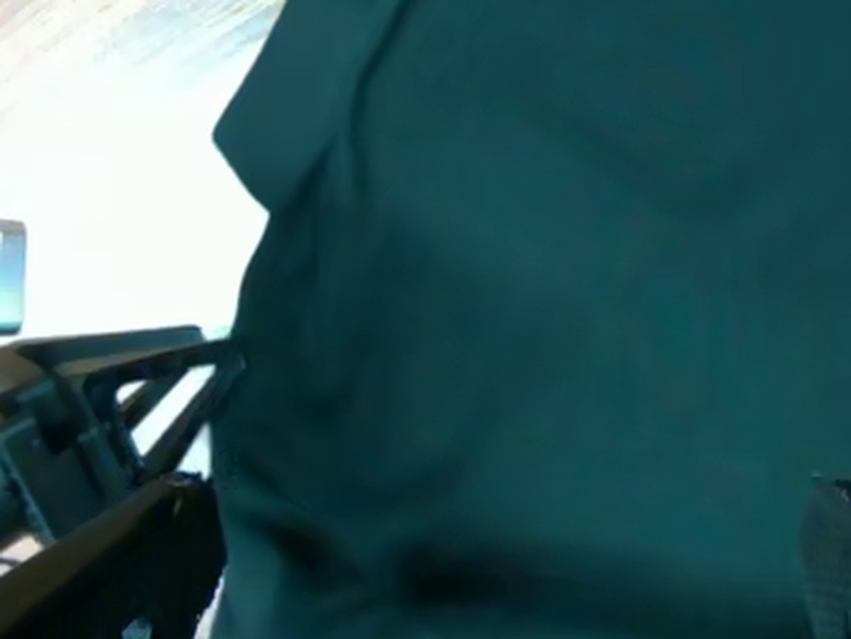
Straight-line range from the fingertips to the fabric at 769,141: 22.9cm.
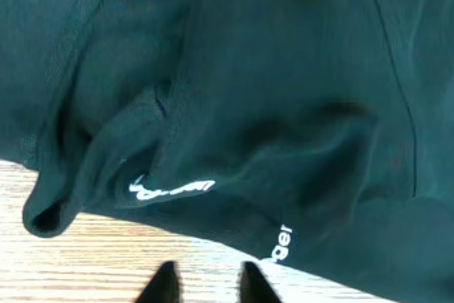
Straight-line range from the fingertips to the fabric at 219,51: 12.8cm.
